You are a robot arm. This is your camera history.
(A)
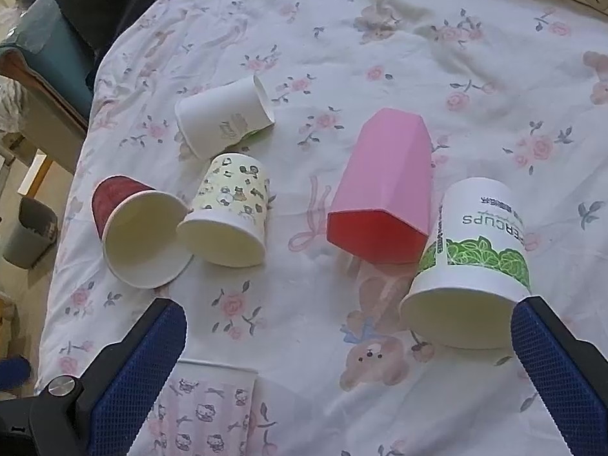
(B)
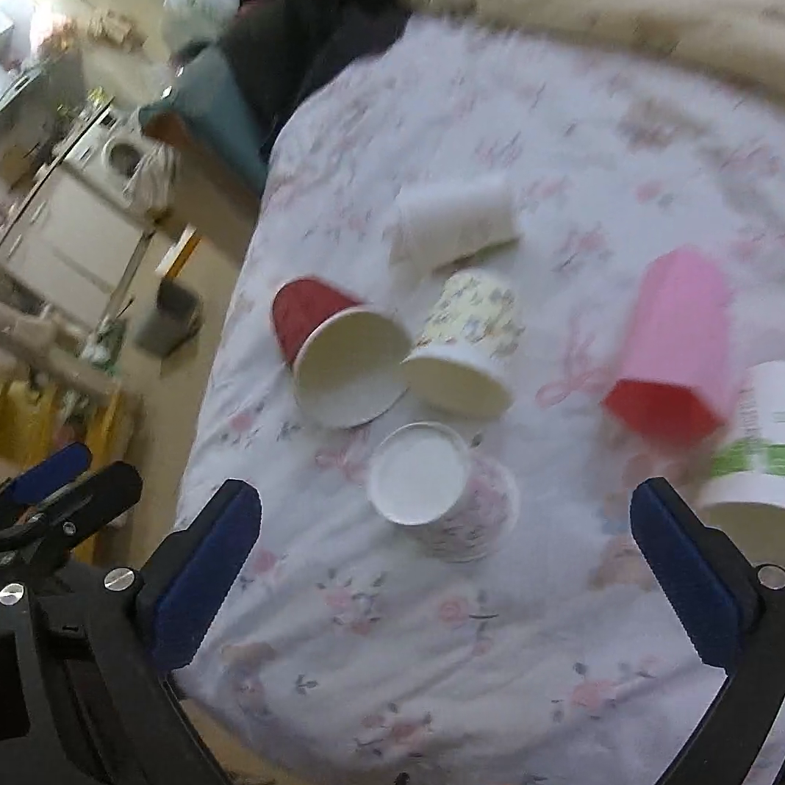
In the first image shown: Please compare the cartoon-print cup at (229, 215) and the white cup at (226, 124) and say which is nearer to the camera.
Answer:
cartoon-print cup
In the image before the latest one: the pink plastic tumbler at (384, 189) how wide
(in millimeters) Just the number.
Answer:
59
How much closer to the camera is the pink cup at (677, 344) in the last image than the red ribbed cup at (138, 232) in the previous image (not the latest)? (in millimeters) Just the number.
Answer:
104
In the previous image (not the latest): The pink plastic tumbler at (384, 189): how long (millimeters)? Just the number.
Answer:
109
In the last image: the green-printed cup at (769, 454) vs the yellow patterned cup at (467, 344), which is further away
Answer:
yellow patterned cup
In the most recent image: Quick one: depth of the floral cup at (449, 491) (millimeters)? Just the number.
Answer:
205
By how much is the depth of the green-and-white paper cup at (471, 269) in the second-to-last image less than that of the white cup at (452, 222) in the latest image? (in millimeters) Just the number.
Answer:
143
